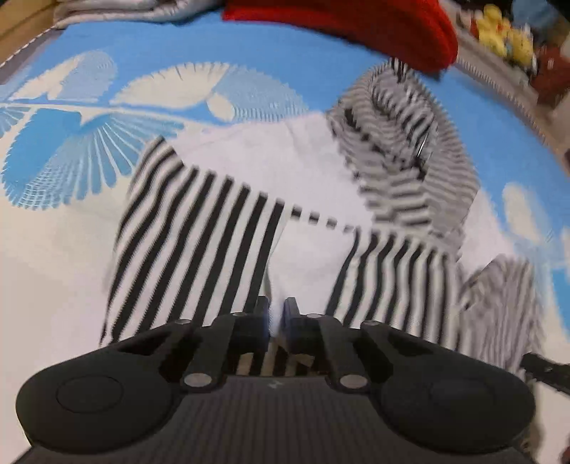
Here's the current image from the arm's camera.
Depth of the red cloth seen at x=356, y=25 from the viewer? roughly 424 millimeters
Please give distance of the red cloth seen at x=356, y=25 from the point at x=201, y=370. roughly 653 millimeters
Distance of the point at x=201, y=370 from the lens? roughly 63 millimeters
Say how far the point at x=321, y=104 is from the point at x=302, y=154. roughly 126 millimeters
